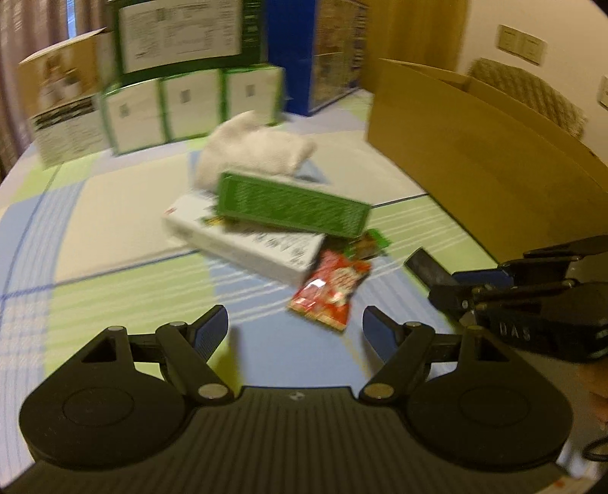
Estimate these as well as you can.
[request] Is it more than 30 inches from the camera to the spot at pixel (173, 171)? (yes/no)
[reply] No.
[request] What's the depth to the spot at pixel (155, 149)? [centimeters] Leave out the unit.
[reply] 33.9
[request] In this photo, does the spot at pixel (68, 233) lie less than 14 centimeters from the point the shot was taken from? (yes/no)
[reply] No.
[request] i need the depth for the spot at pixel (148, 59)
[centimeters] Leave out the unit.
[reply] 26.4
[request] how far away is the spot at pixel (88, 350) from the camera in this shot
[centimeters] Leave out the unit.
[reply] 6.8
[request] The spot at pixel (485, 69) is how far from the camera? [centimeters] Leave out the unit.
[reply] 60.8
